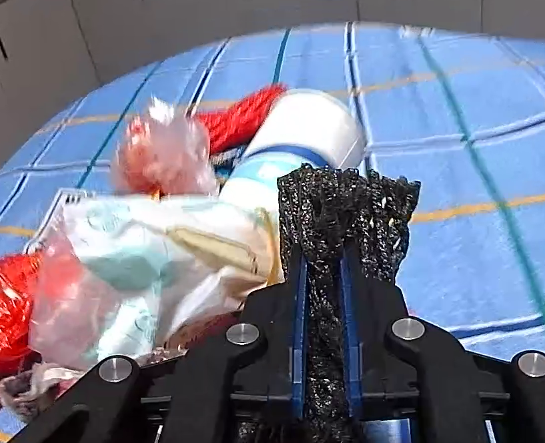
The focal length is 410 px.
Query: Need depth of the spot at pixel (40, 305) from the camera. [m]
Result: 0.146
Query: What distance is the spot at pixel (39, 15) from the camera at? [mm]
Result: 1356
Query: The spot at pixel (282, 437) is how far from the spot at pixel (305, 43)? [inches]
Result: 16.8
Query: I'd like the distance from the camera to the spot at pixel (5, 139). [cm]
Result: 134.4
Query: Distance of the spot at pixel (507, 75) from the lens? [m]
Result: 0.295
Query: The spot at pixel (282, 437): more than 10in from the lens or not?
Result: no
